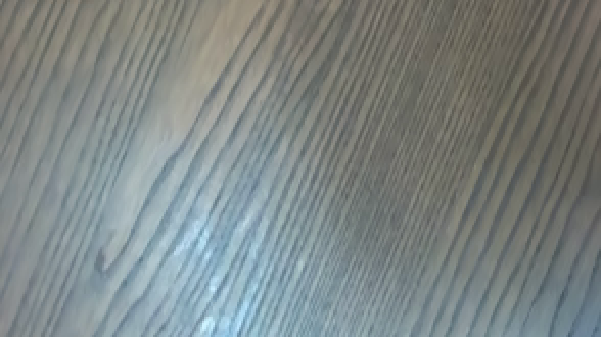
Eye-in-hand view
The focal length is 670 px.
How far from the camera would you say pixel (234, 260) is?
351 millimeters.
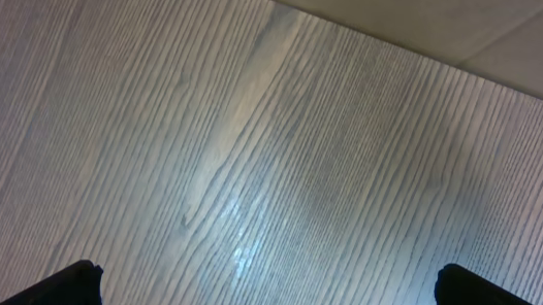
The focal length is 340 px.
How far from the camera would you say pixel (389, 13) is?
344 millimeters.
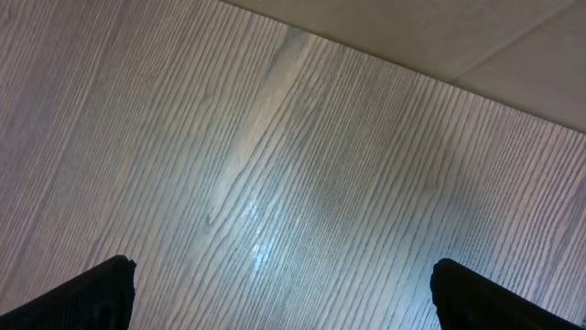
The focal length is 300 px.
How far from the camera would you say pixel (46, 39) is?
381 millimeters.
